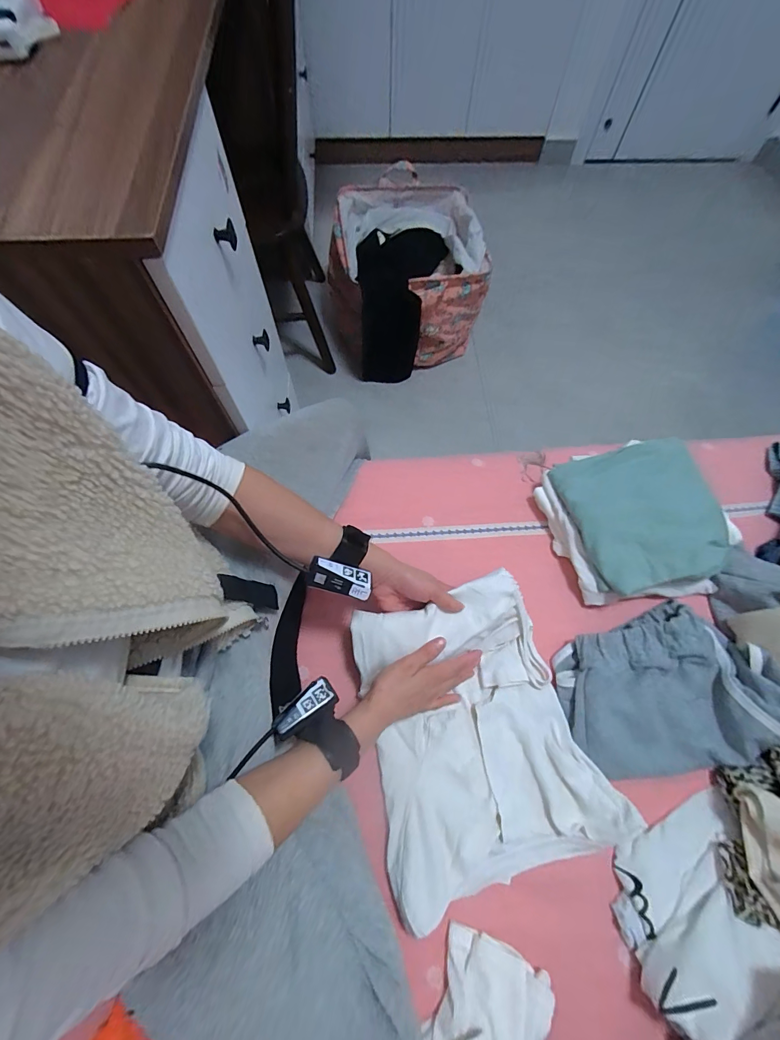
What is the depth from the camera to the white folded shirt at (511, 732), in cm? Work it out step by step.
Opposite edges: (359, 611), (489, 887)
True size across the view ~ 36.5 cm
Apparent size = sqrt((489 - 359)**2 + (887 - 611)**2) = 305 px
Focal length ~ 390 px
Distance = focal length * true size / apparent size = 390 * 36.5 / 305 = 46.7 cm
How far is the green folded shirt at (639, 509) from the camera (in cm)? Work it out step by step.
Opposite edges: (619, 447), (685, 587)
True size across the view ~ 22.0 cm
Apparent size = sqrt((685 - 619)**2 + (587 - 447)**2) = 155 px
Distance = focal length * true size / apparent size = 390 * 22.0 / 155 = 55.4 cm
